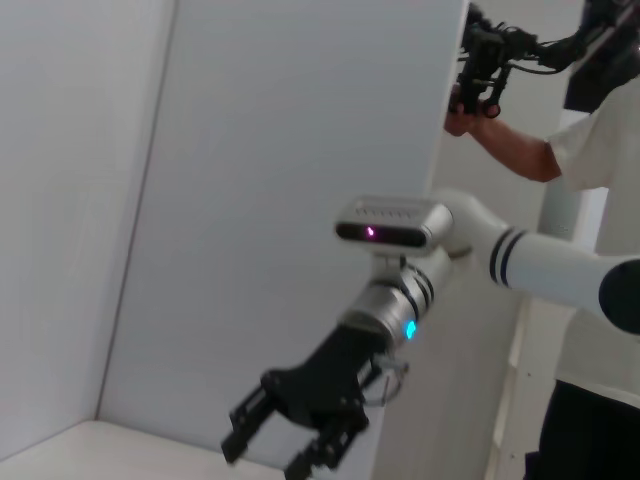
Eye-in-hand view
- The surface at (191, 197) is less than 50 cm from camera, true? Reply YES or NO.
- NO
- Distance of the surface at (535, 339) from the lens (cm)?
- about 174.7 cm
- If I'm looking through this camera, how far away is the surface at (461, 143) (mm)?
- about 1768 mm
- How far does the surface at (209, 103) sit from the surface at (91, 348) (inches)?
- about 14.6 in
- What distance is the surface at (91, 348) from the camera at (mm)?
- about 820 mm
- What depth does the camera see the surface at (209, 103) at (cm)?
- about 85.1 cm
